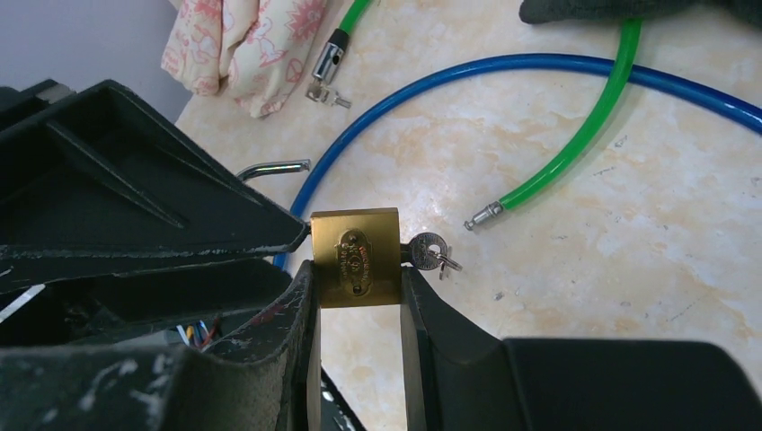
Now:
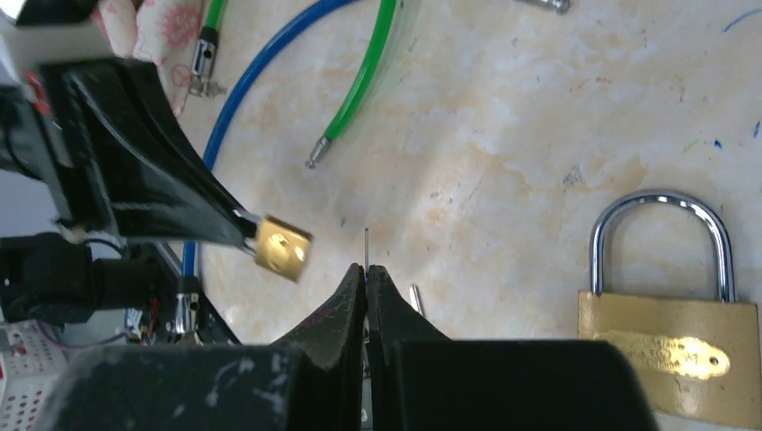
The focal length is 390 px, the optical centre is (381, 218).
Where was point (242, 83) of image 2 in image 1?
[380, 107]
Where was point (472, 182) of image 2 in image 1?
[676, 305]
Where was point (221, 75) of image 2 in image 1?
[346, 86]
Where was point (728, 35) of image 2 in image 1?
out of view
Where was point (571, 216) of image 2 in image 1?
out of view
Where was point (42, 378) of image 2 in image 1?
hidden
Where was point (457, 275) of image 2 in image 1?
hidden
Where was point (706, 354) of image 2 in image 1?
out of view
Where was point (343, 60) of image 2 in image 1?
[525, 126]
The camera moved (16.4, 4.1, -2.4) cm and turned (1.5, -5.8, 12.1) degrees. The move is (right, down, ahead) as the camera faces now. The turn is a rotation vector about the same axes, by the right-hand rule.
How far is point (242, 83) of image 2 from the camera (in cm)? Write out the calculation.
Match in image 1: (380, 107)
Lens distortion: small
Corrected for the turn = (380, 107) rotated by (-1.5, 5.8, -12.1) degrees = (397, 116)
Disparity in x = 397 - 242 = 155 px
Pixels from centre = 397 - 381 = 16 px
Depth = (focal length × move right - pixels from centre × move ahead) / disparity = (390 × 16.4 - 16 × (-2.4)) / 155 = (6396 - (-38.4)) / 155 = 6434.4 / 155 = 41.5 cm
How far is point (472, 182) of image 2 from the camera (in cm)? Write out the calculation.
Match in image 1: (676, 305)
Lens distortion: small
Corrected for the turn = (676, 305) rotated by (-1.5, 5.8, -12.1) degrees = (759, 250)
Disparity in x = 759 - 472 = 287 px
Pixels from centre = 759 - 381 = 378 px
Depth = (focal length × move right - pixels from centre × move ahead) / disparity = (390 × 16.4 - 378 × (-2.4)) / 287 = (6396 - (-907.2)) / 287 = 7303.2 / 287 = 25.4 cm
